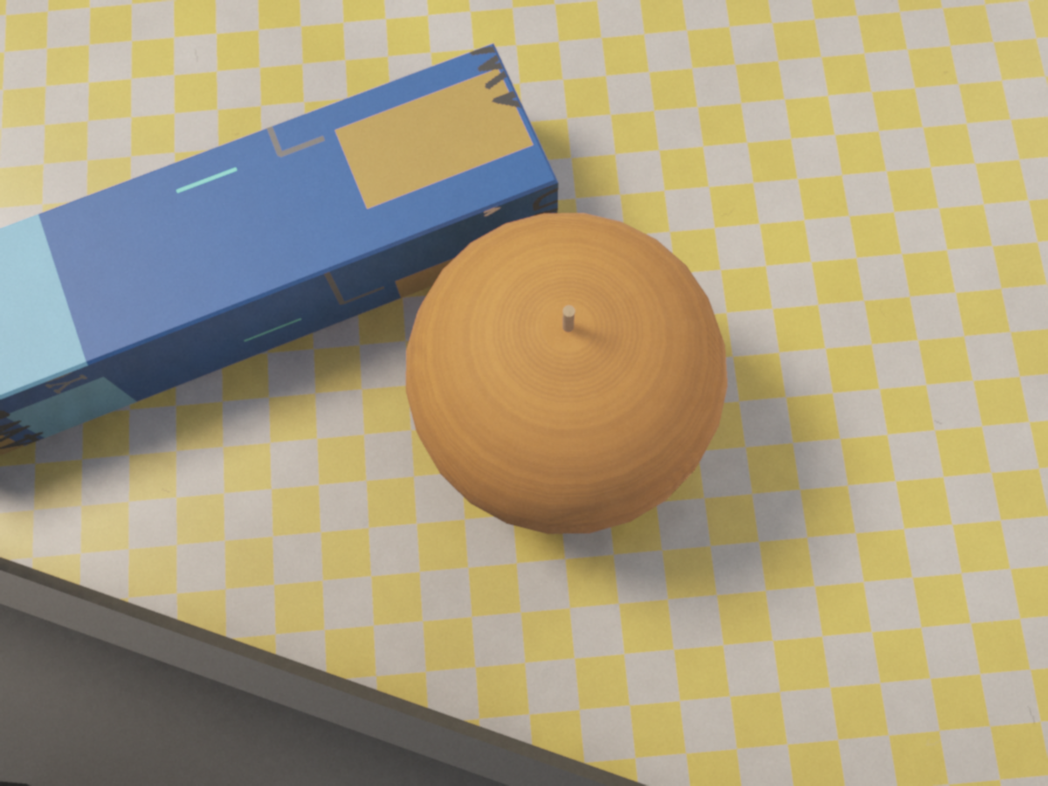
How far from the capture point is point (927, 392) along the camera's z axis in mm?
314

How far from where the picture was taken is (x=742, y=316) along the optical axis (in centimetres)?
32.1

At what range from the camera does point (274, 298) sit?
290 mm

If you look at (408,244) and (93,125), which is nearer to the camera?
(408,244)

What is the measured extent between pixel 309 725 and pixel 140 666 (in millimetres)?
47

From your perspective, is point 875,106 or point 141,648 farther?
point 875,106

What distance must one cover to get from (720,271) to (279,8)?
0.514 feet

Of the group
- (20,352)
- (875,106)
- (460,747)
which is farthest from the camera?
(875,106)

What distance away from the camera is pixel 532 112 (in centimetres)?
33.9

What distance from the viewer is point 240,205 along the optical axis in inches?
11.52

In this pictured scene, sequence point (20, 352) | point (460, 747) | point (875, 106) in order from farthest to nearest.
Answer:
point (875, 106) → point (20, 352) → point (460, 747)

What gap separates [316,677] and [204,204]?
0.408ft

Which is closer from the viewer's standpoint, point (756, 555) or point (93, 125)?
point (756, 555)

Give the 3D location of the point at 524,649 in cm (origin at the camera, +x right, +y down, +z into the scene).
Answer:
(0.0, 6.7, 29.8)

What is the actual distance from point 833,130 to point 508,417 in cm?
15.3

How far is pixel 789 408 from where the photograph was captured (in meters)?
0.31

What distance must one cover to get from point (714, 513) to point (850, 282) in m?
0.08

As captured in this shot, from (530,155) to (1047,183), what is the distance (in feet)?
0.50

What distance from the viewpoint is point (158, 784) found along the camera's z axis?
0.29m

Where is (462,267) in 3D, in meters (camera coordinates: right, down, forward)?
(-0.014, -0.029, 0.262)

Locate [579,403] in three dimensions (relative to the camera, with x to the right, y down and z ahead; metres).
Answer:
(0.012, 0.002, 0.243)

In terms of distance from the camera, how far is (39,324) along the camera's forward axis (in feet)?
0.94

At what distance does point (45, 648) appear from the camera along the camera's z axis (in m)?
0.30
